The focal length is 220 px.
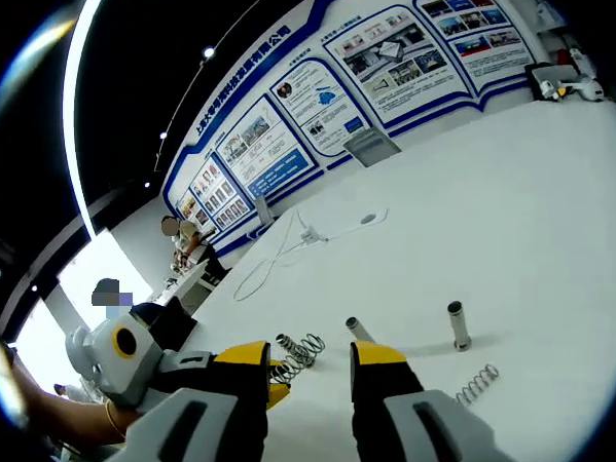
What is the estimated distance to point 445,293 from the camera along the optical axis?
0.194m

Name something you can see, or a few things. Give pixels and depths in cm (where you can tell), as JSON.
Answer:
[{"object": "pin", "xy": [457, 324], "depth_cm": 12.0}, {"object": "table", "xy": [554, 244]}]

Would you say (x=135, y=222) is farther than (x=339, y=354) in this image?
Yes

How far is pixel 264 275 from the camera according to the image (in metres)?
0.599

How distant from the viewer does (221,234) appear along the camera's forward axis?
3897mm

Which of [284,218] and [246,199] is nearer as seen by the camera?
[284,218]

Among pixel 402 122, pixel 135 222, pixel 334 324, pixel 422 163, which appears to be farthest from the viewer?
pixel 135 222

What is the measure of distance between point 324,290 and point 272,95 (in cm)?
236.7

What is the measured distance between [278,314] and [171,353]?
0.777 ft

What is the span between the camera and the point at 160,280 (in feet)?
12.055

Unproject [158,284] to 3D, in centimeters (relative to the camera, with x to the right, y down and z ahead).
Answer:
(-309.9, 107.3, 361.1)

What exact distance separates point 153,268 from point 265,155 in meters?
3.360

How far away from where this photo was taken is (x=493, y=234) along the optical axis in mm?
202

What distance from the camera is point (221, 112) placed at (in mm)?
2383

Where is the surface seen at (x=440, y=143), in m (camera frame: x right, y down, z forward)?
(0.500, -0.342, 0.662)

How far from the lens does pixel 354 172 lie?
7.375ft

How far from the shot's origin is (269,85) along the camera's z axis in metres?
1.971

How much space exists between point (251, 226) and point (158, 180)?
8.545 ft
